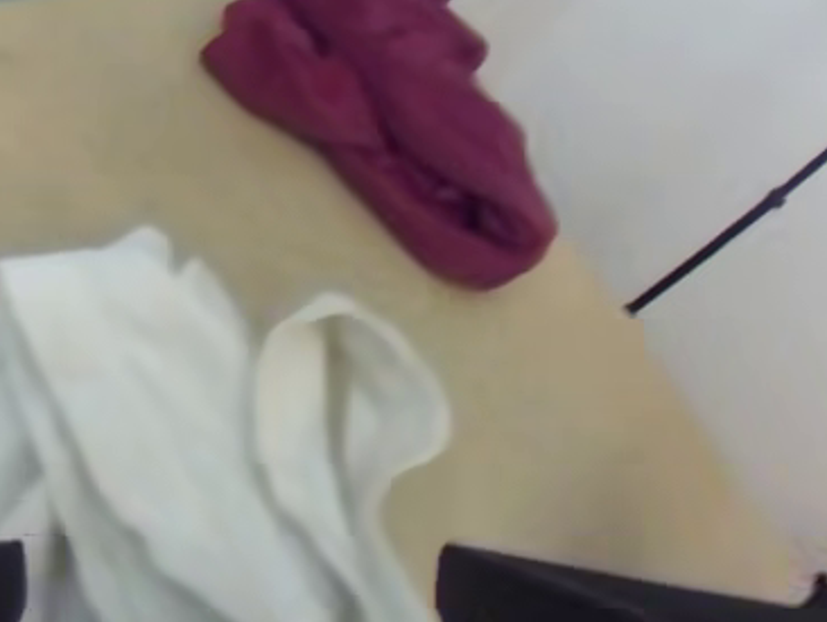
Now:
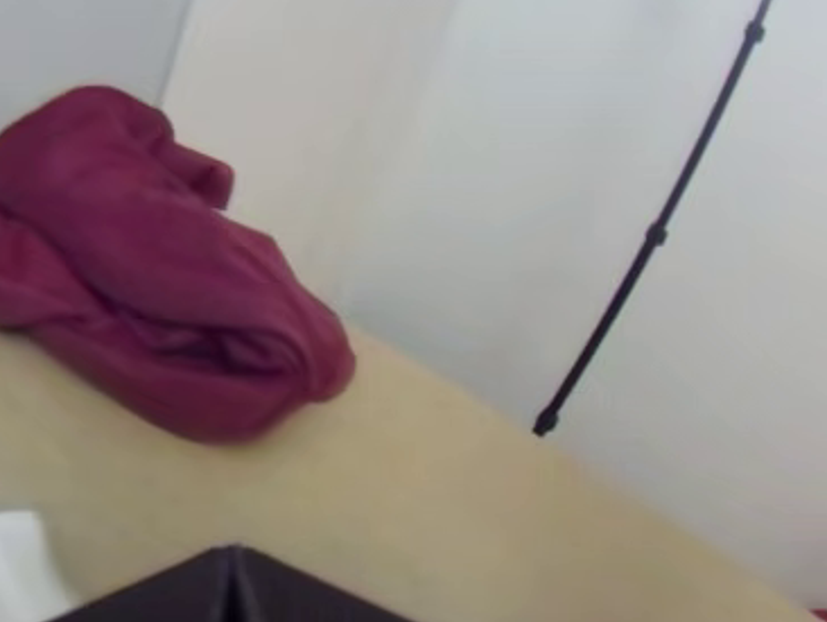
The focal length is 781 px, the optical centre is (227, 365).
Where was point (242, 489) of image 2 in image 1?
[467, 329]
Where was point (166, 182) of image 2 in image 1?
[451, 51]
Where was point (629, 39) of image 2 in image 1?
[806, 15]
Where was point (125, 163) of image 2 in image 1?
[426, 28]
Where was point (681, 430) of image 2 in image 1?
[728, 376]
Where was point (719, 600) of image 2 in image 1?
[745, 534]
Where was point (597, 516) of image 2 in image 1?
[683, 433]
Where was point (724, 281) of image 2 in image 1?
[813, 262]
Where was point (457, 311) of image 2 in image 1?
[567, 189]
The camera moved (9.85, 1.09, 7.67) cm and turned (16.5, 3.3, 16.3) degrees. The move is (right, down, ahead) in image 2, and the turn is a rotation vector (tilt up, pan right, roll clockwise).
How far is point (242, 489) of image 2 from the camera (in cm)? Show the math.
In image 1: (467, 329)
Lens distortion: small
Without the rotation = (467, 329) rotated by (-16.5, -3.3, -16.3) degrees = (435, 493)
Shift in x = 435 - 242 = 193 px
Pixels from centre = 435 - 227 = 208 px
Depth = (focal length × move right - pixels from centre × move ahead) / shift = (781 × 9.85 - 208 × 7.67) / 193 = (7692.85 - 1595.36) / 193 = 6097.49 / 193 = 31.6 cm
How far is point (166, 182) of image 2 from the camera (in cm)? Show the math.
In image 1: (451, 51)
Lens distortion: too large to triangulate
Depth by eye ≈ 36.9 cm
